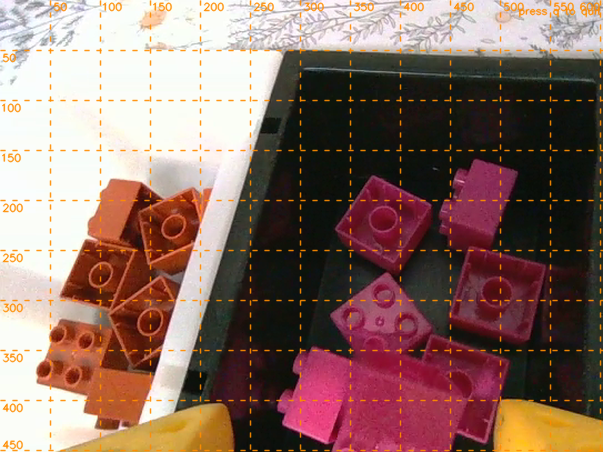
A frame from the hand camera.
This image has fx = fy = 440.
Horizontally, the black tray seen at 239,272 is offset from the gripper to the left.
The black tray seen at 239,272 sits 13.6 centimeters from the camera.
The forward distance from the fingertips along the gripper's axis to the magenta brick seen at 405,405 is 5.2 centimeters.
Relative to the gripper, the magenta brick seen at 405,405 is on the right.
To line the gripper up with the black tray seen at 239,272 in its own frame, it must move 1.0 centimeters up.
